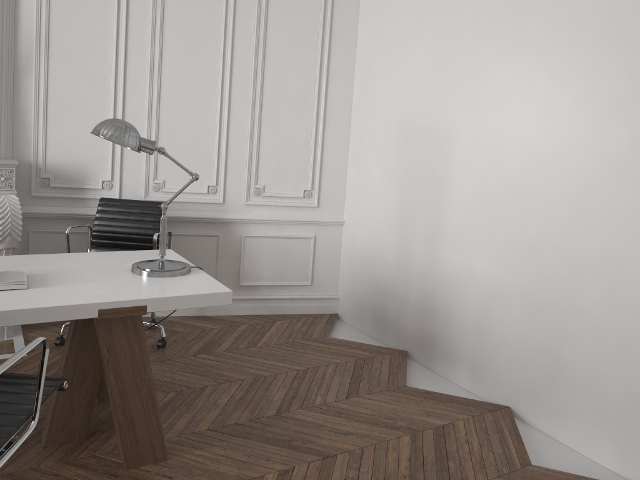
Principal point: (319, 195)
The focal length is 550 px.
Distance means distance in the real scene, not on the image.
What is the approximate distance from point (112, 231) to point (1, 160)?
0.84 m

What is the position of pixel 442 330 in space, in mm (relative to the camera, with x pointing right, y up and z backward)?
(795, -879, -3577)

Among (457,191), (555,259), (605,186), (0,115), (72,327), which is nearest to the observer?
(72,327)

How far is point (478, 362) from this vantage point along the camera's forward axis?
3320mm

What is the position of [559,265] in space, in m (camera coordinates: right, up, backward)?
(1.24, -0.36, -2.86)

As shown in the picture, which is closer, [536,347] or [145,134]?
[536,347]

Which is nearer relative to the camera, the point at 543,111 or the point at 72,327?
the point at 72,327

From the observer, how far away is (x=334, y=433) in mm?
2693

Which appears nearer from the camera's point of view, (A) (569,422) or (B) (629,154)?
(B) (629,154)

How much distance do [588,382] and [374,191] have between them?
199 centimetres

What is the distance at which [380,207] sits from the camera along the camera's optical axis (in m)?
4.15

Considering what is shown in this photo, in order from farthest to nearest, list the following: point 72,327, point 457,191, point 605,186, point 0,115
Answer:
point 0,115 > point 457,191 > point 605,186 > point 72,327

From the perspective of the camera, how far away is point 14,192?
11.6ft

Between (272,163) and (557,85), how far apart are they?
2.21 metres

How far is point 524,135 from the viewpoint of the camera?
306cm

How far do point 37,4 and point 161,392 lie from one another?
2725 mm

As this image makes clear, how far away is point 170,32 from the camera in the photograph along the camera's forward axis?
4048mm

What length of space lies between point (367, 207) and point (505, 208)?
4.32ft

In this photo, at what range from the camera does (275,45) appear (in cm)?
426

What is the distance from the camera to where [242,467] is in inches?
93.1

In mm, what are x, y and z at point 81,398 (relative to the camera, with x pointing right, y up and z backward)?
(-1063, -906, -2463)

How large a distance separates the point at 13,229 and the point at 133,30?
1604mm

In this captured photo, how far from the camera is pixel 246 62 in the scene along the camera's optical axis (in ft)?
13.8
